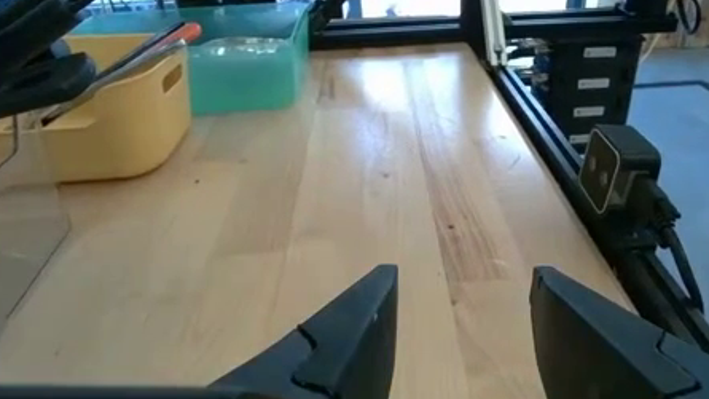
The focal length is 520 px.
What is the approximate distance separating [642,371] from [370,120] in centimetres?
45.0

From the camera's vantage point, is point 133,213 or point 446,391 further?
point 133,213

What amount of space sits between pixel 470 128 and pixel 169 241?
0.268 m

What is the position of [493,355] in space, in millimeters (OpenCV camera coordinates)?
(67, 75, 244)

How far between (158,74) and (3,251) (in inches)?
6.67

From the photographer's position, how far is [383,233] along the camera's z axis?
1.109ft

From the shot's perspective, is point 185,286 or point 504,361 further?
point 185,286

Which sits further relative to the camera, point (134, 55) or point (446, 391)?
point (134, 55)

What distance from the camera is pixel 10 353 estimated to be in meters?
0.279

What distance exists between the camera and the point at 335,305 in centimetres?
8.4

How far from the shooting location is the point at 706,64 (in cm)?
301.3

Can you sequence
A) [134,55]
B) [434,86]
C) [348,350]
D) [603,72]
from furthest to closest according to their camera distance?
1. [603,72]
2. [434,86]
3. [134,55]
4. [348,350]

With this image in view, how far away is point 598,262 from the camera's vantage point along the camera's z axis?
293 mm

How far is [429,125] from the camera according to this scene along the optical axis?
477 mm

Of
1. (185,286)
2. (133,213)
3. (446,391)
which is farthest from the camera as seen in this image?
(133,213)

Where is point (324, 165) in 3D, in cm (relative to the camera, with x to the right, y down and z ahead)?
(-2.3, -2.8, 42.7)

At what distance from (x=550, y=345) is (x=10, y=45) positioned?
276 mm

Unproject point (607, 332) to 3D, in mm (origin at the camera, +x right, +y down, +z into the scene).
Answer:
(37, 19, 71)

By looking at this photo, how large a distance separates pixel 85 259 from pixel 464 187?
0.843 ft

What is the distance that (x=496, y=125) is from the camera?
18.34 inches

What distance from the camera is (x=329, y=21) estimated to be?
29.39 inches

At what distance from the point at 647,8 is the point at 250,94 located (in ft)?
1.795

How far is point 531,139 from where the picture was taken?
0.444 meters
